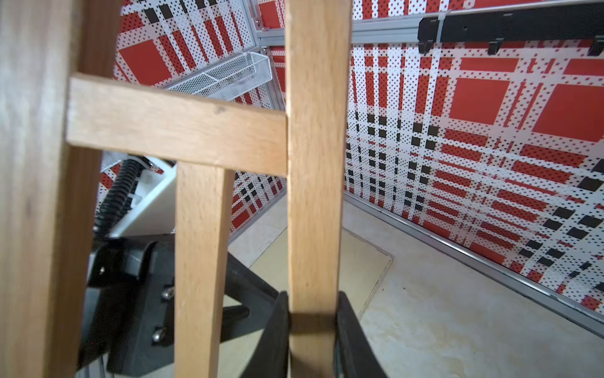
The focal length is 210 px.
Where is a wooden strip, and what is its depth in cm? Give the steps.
Pixel: (124, 117)
Opposite edges: (69, 108), (285, 142)
Apparent span = √((285 - 69)² + (142 - 108)²) = 219 px
True span ≈ 6.6 cm
Distance = focal length × true span / apparent span = 210 × 6.6 / 219 = 6.3 cm
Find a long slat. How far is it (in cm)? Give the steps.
Pixel: (204, 184)
Opposite edges: (175, 269), (225, 273)
Apparent span = √((225 - 175)² + (273 - 269)²) = 50 px
True span ≈ 1.9 cm
Distance = focal length × true span / apparent span = 210 × 1.9 / 50 = 8.0 cm
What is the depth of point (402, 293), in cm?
48.3
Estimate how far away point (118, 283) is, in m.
0.114
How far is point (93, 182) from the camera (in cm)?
7.7
